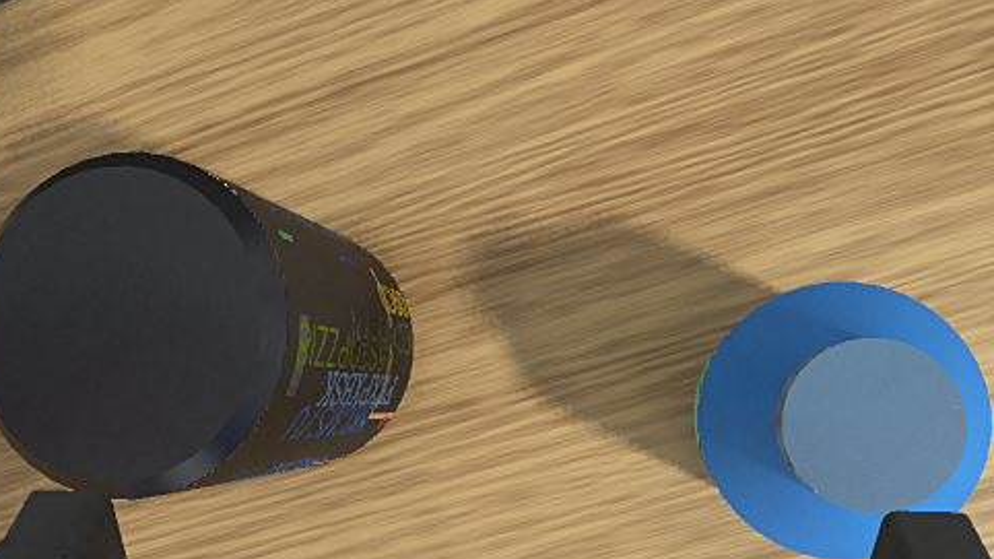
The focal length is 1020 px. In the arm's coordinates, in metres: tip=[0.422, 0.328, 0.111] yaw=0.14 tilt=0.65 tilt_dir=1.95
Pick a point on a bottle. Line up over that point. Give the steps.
Bottle: at (842, 417)
Spot straight below the gripper: (601, 461)
Gap right in the image ~ 0.050 m
Gap up in the image ~ 0.016 m
Image right, in the arm's axes = (cos(yaw), sin(yaw)) = (cos(0.14), sin(0.14)) = (0.990, 0.140)
Image up, in the arm's axes = (-sin(yaw), cos(yaw)) = (-0.140, 0.990)
Move = gap right * image right + gap up * image up = 0.050 * (0.990, 0.140) + 0.016 * (-0.140, 0.990) = (0.047, 0.023) m
Goal = tip + move = (0.422, 0.328) + (0.047, 0.023) = (0.469, 0.351) m
Distance to move = sqrt(0.047**2 + 0.023**2) = 0.052 m
Lined up to begin with (within 0.02 m)? 0.052 >= 0.02, so no
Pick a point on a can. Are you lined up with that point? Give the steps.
Can: at (180, 333)
Spot straight below the gripper: (601, 461)
Gap right in the image ~ -0.079 m
Gap up in the image ~ 0.030 m
Image right, in the arm's axes = (cos(yaw), sin(yaw)) = (cos(0.14), sin(0.14)) = (0.990, 0.140)
Image up, in the arm's axes = (-sin(yaw), cos(yaw)) = (-0.140, 0.990)
Move = gap right * image right + gap up * image up = -0.079 * (0.990, 0.140) + 0.030 * (-0.140, 0.990) = (-0.082, 0.019) m
Goal = tip + move = (0.422, 0.328) + (-0.082, 0.019) = (0.340, 0.347) m
Distance to move = sqrt((-0.082)**2 + 0.019**2) = 0.084 m
Lined up (within 0.02 m)? 0.084 >= 0.02, so no
